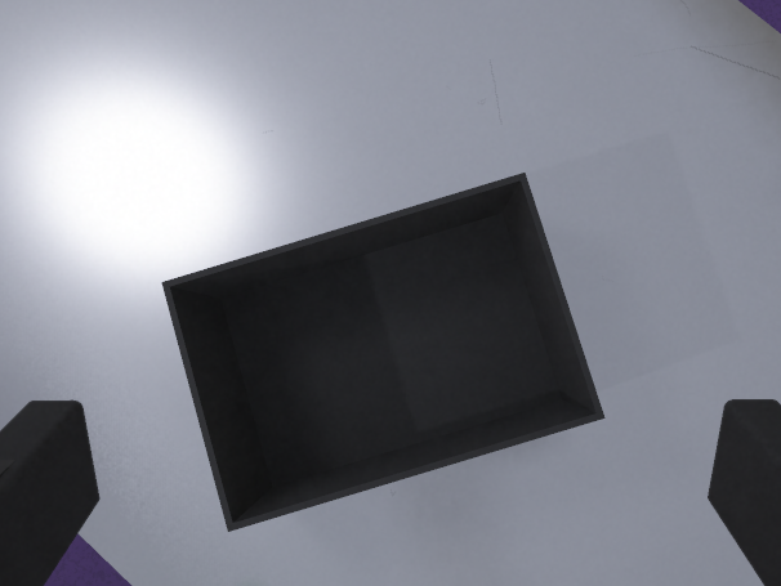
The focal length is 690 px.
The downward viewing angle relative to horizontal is 85°.
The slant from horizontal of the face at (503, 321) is 0°.
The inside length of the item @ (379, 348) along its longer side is 12.5 cm.
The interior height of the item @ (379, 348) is 5.8 cm.
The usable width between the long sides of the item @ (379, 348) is 8.1 cm.
